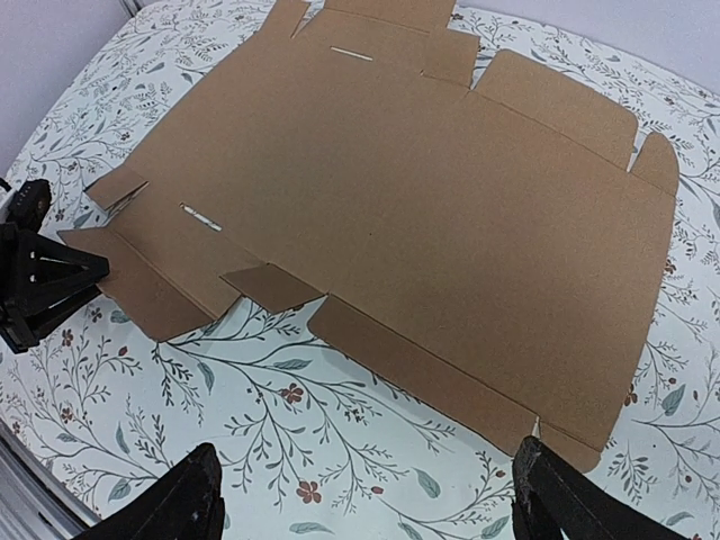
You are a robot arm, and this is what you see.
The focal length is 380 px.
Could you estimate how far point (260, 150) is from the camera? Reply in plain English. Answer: The camera is 14.0 inches from point (260, 150).
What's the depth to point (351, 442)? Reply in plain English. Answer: Close to 9.8 inches.
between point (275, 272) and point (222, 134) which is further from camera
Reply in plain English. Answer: It would be point (222, 134).
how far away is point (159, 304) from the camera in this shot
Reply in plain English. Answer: Close to 10.5 inches.
